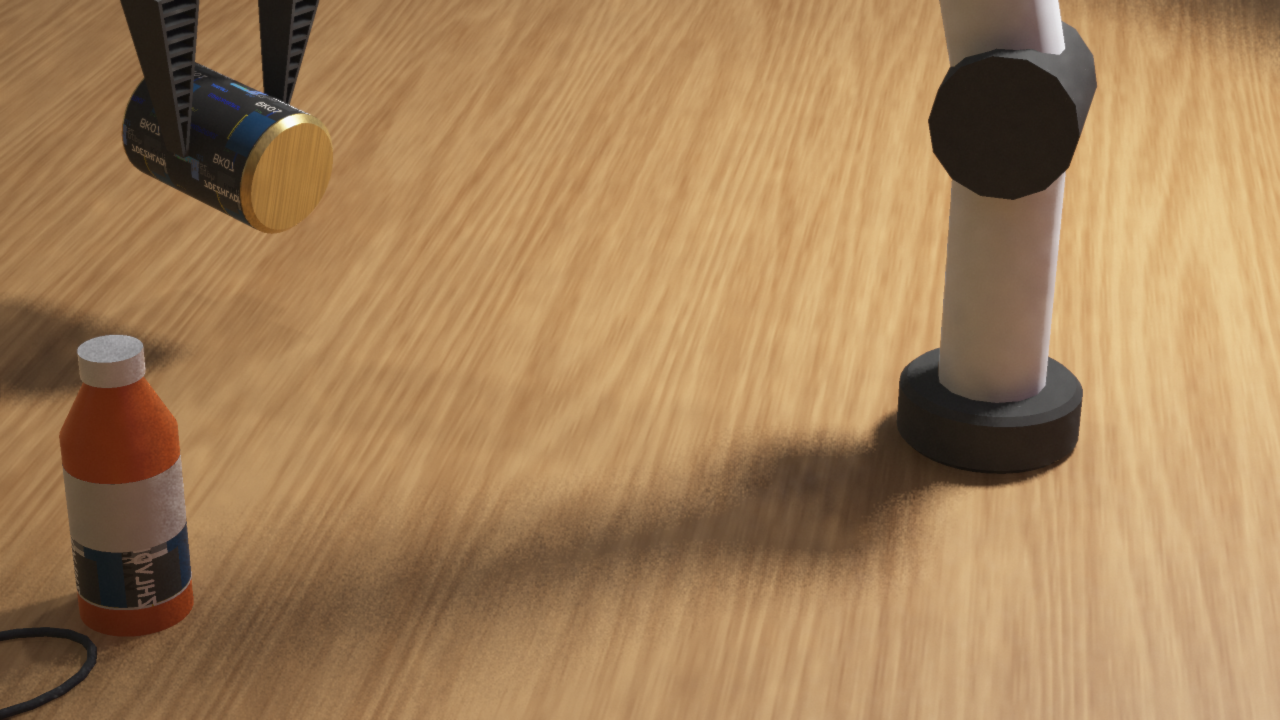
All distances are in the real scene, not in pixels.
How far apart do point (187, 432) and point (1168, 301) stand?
0.62 m

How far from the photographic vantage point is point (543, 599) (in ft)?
3.71

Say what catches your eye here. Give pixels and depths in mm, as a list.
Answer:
- can [236,152]: 1303 mm

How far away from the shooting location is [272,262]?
1507 millimetres

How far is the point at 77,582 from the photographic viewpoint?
1.10m

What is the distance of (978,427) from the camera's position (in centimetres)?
123.7

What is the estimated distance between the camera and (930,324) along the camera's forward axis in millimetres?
1427

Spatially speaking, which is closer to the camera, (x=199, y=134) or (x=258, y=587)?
(x=258, y=587)

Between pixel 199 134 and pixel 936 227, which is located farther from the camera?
pixel 936 227

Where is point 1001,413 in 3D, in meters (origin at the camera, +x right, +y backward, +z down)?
(0.197, -1.241, 0.029)

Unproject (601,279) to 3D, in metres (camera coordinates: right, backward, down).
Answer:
(-0.025, -1.486, -0.052)

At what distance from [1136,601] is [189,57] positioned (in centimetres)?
59.9

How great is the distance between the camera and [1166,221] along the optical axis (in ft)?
5.19

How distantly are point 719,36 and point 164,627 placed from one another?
987 mm

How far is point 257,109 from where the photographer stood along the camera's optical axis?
1317 mm

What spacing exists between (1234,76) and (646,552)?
908 millimetres

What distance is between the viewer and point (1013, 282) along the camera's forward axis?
1221 mm

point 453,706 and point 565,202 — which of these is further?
point 565,202
